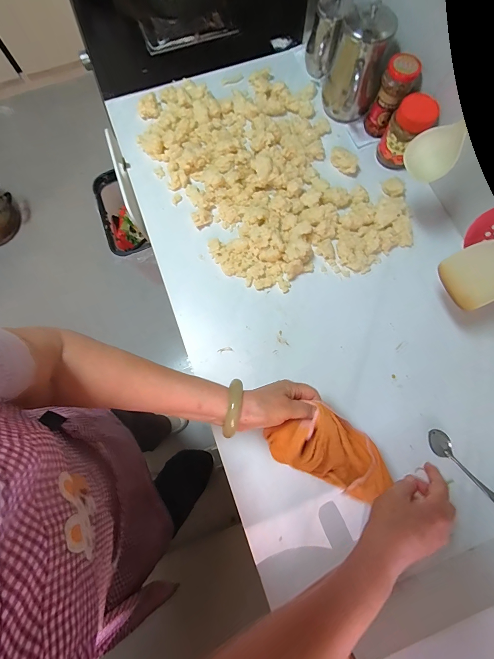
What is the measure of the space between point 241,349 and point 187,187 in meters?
0.368

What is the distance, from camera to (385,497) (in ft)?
1.108

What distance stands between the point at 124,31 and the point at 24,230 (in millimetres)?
1221

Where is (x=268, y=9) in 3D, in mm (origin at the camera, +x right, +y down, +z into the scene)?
(81, -1183, 1097)

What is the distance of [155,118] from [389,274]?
622 mm

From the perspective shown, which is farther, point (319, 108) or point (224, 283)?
point (319, 108)

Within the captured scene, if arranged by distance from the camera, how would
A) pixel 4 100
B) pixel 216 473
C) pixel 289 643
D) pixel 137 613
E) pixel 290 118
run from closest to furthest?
1. pixel 289 643
2. pixel 137 613
3. pixel 290 118
4. pixel 216 473
5. pixel 4 100

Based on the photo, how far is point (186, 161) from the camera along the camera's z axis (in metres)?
0.622

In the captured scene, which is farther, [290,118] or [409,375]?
[290,118]

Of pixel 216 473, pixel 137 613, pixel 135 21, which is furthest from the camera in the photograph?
pixel 216 473

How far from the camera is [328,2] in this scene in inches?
24.24

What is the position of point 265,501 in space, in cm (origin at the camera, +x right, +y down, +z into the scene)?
(3.0, 28.5, 49.0)

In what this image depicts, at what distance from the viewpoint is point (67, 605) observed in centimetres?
20.6

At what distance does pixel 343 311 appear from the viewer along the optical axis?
1.862ft

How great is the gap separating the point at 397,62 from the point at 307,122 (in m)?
0.184

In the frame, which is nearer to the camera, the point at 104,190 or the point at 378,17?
the point at 378,17

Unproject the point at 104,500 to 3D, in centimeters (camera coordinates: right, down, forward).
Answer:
(-19.3, 23.2, 40.3)

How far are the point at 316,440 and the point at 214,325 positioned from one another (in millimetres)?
273

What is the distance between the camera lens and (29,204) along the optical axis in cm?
155.7

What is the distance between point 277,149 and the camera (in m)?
0.628

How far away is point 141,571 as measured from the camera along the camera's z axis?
0.514m

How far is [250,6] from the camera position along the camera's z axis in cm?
107.0

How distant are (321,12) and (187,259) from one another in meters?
0.582
